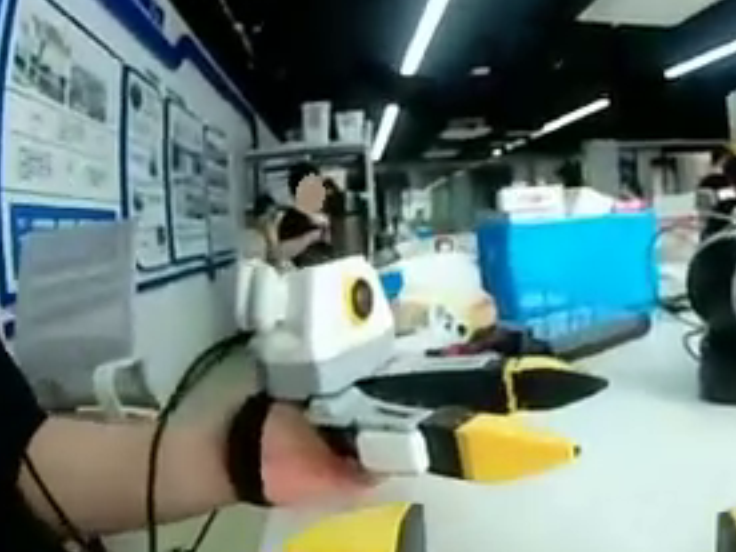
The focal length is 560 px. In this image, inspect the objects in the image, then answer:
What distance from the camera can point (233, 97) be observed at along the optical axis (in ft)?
16.971

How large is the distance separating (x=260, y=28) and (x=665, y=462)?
5.035 metres

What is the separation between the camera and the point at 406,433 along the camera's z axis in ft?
0.795

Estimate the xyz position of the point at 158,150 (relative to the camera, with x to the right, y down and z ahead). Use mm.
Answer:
(-1361, -714, 3314)

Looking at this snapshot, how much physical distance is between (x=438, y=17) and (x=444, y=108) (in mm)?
1802

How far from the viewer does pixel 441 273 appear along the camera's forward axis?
0.706m

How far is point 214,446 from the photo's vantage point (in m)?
0.334

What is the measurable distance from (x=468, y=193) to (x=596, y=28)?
2.178 meters

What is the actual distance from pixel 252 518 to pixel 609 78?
5.908 metres

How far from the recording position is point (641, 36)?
436.3 cm

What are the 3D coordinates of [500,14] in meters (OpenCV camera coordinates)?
(1.005, -2.239, 4.401)

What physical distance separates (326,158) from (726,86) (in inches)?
168.30

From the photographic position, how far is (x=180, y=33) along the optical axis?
144.60 inches

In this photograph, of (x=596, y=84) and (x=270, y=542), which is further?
(x=596, y=84)

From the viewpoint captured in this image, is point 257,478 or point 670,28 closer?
point 257,478

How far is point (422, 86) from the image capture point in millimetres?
6038

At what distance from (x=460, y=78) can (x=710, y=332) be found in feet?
19.516

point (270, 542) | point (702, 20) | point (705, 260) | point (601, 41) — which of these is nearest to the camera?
point (270, 542)

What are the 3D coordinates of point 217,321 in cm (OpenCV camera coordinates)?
(-115.4, 33.5, 413.9)

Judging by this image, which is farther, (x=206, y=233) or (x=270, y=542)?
(x=206, y=233)

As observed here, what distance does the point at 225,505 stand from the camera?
1.139ft

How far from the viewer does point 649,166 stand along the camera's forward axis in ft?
16.593

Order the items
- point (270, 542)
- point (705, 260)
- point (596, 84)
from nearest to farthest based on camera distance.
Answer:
point (270, 542) → point (705, 260) → point (596, 84)
